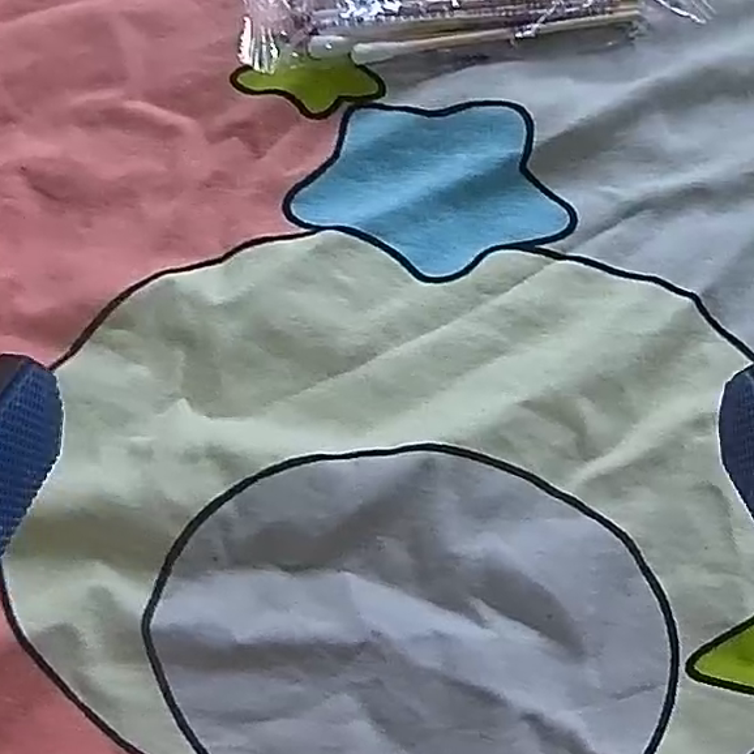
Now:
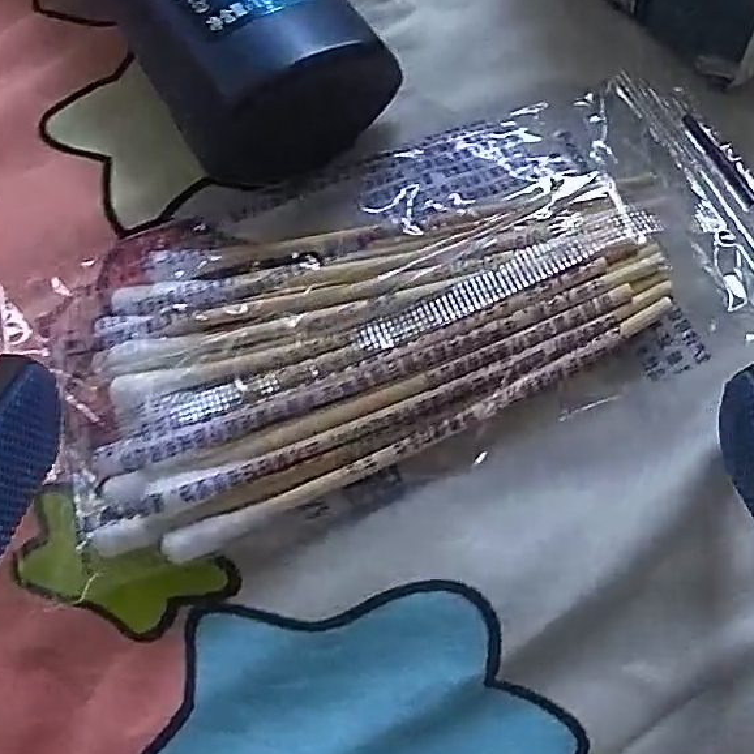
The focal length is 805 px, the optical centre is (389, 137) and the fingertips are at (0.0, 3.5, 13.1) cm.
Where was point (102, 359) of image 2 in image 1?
out of view
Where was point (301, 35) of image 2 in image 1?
out of view
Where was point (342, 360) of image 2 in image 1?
out of view
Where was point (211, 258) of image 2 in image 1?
out of view
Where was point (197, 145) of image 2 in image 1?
out of view
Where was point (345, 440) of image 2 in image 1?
[461, 24]
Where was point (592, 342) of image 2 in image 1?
[595, 16]
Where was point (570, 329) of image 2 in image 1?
[585, 9]
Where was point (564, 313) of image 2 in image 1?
[582, 3]
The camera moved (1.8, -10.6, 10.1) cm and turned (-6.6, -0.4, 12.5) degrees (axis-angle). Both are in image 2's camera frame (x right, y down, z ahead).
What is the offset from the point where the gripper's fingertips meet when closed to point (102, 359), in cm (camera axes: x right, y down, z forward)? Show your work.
Same point in image 1: out of view, so can't triangulate
Depth by eye ≈ 12.5 cm
Right of the camera ≈ -4.8 cm
Down from the camera ≈ 3.7 cm
Offset = (right, down, depth) − fingertips = (-4.8, 3.7, 12.5) − (0.0, 3.5, 13.1) = (-4.8, 0.2, -0.6) cm
Is that point where the fingertips would close? maybe
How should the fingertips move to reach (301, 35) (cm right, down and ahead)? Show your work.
Same point in image 1: out of view, so can't triangulate
Depth by eye ≈ 13.4 cm
Right of the camera = (x − centre x) × depth ÷ focal length = (301 − 389) × 13.4 ÷ 805 = -1.5 cm
Down from the camera = (y − centre y) × depth ÷ focal length = (35 − 137) × 13.4 ÷ 805 = -1.7 cm
Offset = (right, down, depth) − fingertips = (-1.5, -1.7, 13.4) − (0.0, 3.5, 13.1) = (-1.5, -5.2, 0.3) cm
Is that point where the fingertips would close? no
